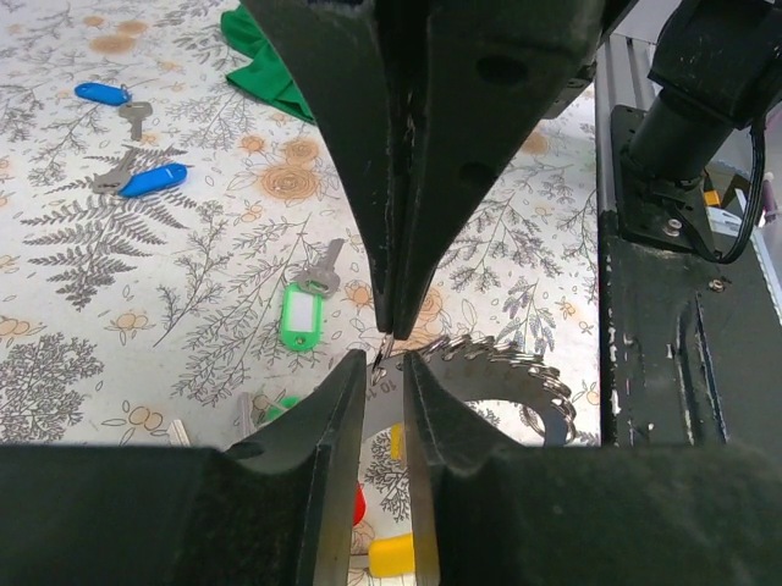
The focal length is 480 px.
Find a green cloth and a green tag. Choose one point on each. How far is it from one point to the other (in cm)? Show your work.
Green cloth: at (264, 78), depth ≈ 42.2 cm
Green tag: at (299, 332), depth ≈ 27.1 cm
Difference across the image ≈ 22.5 cm
Depth difference = 42.2 − 27.1 = 15.1 cm
Straight-line distance = √(difference across the image² + depth difference²) = √(22.5² + 15.1²) = 27.1 cm
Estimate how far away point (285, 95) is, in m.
0.42
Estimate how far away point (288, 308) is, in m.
0.28
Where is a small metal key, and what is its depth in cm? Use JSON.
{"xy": [319, 280], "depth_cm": 29.5}
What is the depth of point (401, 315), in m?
0.15
